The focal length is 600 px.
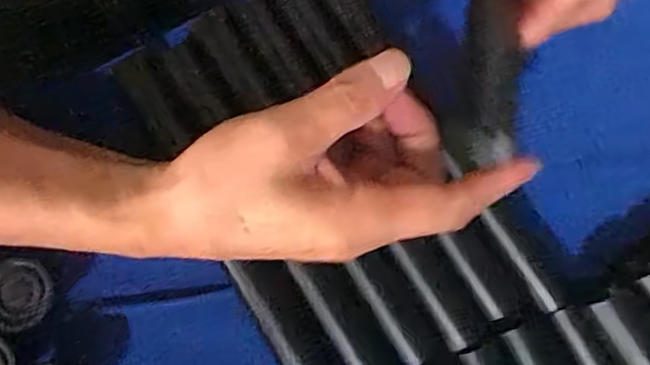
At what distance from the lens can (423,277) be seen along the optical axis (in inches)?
12.91

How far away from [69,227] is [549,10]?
234 millimetres

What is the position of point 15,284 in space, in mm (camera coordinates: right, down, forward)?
(-154, 51, 288)

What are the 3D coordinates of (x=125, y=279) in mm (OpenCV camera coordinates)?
(-110, 53, 325)

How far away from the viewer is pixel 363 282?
32.2cm

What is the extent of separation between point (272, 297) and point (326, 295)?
29mm

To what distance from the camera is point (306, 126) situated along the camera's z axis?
0.240 m

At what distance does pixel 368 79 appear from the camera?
0.810 ft

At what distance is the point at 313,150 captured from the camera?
24.3cm

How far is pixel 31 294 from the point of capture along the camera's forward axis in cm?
28.8

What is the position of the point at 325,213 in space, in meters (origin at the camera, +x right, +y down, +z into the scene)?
(0.000, 0.012, 0.240)

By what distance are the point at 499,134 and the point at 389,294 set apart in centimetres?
11.7

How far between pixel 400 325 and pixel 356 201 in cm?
10.7

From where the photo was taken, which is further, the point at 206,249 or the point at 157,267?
the point at 157,267

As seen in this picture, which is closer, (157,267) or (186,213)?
(186,213)

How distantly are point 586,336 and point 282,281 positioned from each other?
157mm

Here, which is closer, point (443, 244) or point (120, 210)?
point (120, 210)

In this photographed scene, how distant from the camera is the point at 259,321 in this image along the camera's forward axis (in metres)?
0.313

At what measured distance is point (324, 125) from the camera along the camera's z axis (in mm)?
243

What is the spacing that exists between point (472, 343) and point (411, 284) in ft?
0.137

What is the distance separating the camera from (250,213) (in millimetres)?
242
